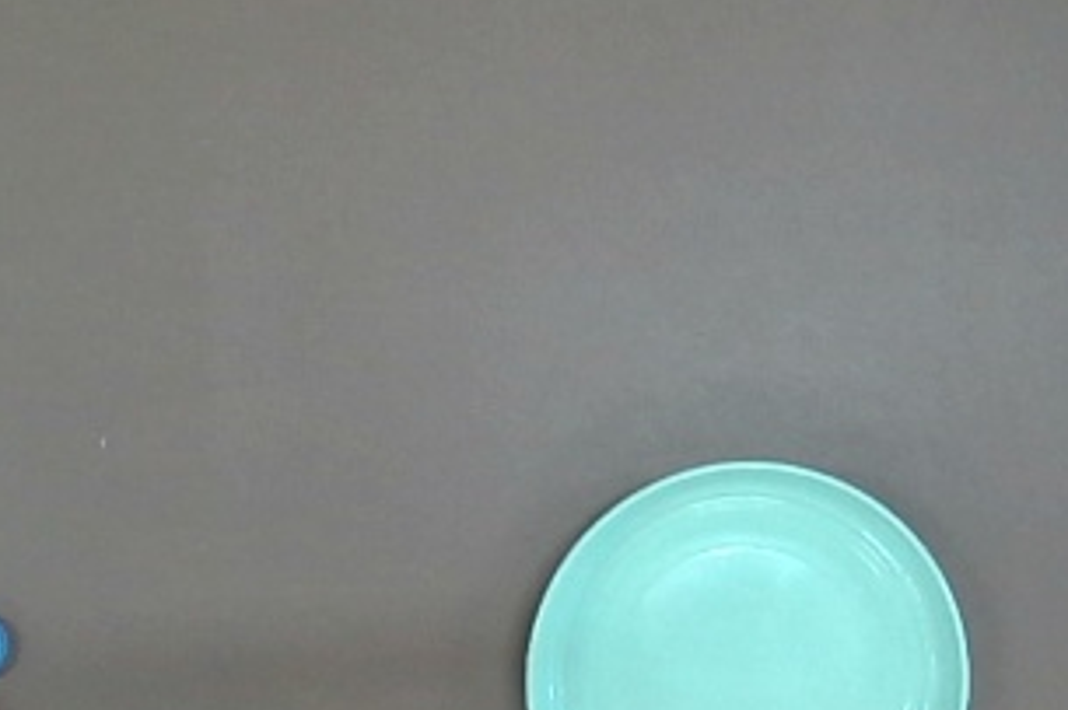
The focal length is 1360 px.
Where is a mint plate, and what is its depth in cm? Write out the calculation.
Pixel: (747, 680)
Edges: (526, 682), (971, 682)
Size in the image = 971 − 526 = 445 px
Real size ≈ 19.8 cm
Distance = focal length × real size / size in the image = 1360 × 19.8 / 445 = 60.5 cm
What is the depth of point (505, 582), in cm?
62.2
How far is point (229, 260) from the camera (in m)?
0.612
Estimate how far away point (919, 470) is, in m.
0.621
